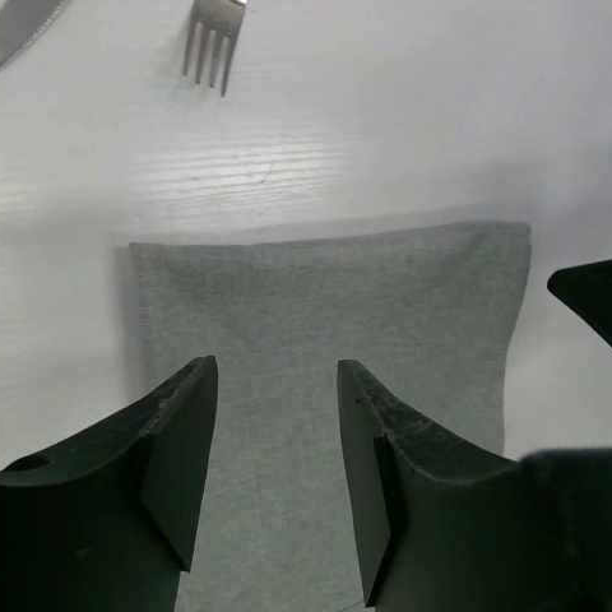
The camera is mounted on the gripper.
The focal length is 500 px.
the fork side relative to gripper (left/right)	Left.
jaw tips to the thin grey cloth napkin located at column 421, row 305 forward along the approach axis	12.3 cm.
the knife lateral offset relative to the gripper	10.9 cm left.
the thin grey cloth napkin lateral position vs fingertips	8.7 cm right.
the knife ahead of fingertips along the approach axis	14.6 cm.
